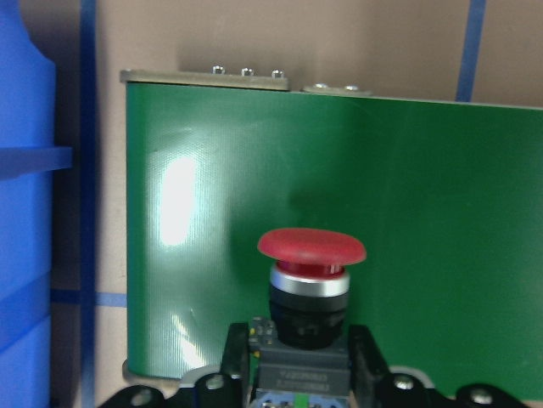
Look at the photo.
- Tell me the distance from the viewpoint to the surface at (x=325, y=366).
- 14.0 cm
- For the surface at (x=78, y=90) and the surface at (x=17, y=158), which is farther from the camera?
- the surface at (x=78, y=90)
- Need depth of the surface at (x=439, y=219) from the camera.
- 19.2 cm
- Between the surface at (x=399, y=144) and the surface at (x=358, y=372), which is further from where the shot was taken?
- the surface at (x=399, y=144)
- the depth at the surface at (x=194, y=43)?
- 24.6 cm
